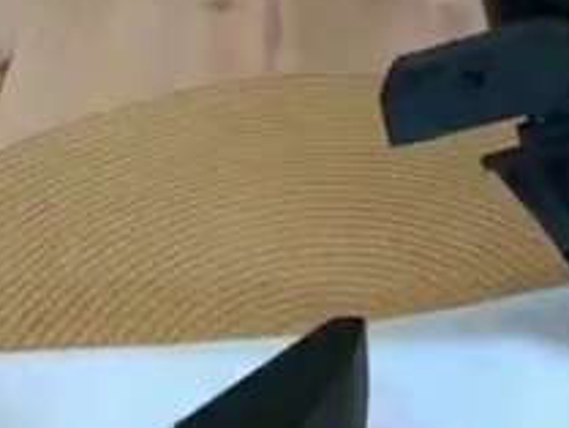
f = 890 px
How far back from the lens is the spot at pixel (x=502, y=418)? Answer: 27.0 centimetres.
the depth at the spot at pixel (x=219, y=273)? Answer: 33.4 centimetres.
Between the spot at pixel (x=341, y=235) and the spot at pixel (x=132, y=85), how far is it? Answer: 14.7 centimetres.
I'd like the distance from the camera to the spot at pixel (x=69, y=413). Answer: 29.1 centimetres.
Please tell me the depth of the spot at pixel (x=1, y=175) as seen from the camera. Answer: 38.7 centimetres.
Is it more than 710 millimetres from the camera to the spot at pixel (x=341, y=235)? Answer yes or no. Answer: No.
